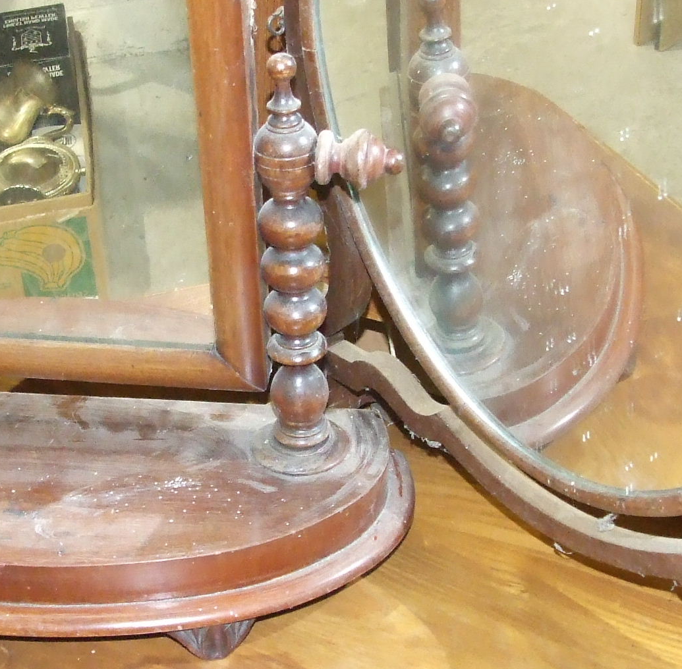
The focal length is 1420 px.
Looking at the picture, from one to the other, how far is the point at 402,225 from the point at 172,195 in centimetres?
15

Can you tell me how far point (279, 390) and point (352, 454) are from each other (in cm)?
7

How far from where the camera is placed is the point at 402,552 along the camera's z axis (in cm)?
94

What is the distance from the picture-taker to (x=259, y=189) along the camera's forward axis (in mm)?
815

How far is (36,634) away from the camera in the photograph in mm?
813

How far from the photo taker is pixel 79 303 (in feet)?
2.92

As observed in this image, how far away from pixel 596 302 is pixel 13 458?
373 mm

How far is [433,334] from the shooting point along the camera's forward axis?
91 centimetres

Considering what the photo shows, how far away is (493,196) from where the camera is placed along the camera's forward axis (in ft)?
2.77

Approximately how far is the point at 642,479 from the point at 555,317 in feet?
0.35

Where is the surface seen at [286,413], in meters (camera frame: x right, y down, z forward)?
(-0.03, 0.05, 0.86)

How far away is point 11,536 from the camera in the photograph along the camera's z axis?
822mm

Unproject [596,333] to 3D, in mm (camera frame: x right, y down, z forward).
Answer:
(145, -1, 819)

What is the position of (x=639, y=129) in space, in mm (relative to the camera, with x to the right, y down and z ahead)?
(155, -107, 745)

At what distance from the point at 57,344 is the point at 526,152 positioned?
1.03 feet

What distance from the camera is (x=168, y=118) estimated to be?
0.81 m

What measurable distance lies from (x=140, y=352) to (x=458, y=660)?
27cm

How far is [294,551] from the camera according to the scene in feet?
2.71
